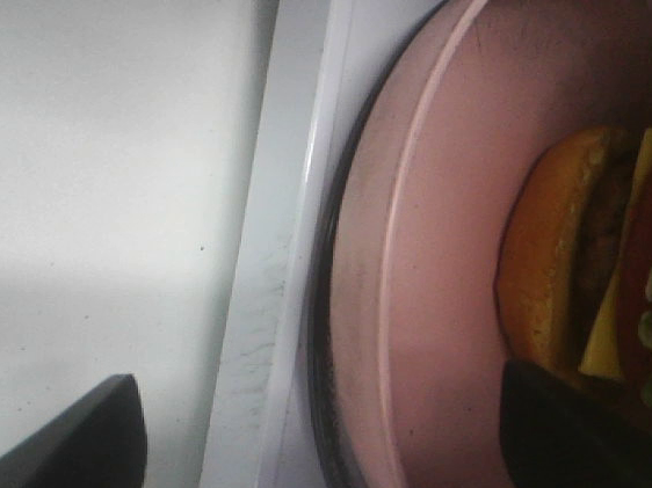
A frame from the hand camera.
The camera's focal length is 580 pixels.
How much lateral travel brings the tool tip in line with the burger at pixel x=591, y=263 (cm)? Just about 8.7 cm right.
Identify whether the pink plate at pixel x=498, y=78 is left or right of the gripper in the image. Right, as far as I can tell.
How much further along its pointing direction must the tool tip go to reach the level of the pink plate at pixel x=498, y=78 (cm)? 9.3 cm along the approach axis.
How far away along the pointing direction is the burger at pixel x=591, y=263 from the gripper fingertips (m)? 0.065 m in the pointing direction.
